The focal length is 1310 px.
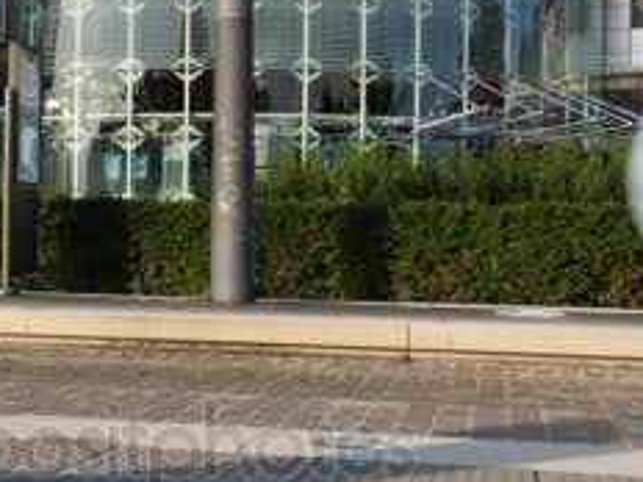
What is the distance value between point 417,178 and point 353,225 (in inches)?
76.0

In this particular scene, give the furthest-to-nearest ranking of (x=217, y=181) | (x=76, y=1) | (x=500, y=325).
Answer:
(x=76, y=1), (x=217, y=181), (x=500, y=325)

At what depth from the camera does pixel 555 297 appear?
642 inches

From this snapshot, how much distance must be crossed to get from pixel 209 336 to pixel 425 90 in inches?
782

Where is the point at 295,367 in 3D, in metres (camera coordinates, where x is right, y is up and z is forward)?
(-0.23, -1.08, 11.21)

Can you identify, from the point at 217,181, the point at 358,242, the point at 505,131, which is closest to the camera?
the point at 217,181

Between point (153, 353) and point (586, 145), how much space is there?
1102 cm

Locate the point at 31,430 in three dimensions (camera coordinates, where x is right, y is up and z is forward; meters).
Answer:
(-1.48, -0.97, 6.55)

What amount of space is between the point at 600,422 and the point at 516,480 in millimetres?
2754

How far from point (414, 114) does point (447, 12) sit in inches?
105

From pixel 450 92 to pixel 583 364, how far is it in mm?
20457

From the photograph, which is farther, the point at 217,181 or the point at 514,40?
the point at 514,40

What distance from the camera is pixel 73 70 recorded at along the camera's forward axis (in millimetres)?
30592

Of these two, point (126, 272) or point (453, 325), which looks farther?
point (126, 272)

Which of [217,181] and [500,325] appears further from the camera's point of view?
[217,181]

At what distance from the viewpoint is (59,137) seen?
100ft

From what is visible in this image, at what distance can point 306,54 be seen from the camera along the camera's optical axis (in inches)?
1177

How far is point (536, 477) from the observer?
574 cm

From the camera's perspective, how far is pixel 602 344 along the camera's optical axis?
442 inches

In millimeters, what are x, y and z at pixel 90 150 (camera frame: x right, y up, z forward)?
(-5399, 2118, 30277)

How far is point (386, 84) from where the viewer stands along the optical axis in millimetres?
30456

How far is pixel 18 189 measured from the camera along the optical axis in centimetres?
1532

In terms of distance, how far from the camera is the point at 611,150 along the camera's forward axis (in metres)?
18.7
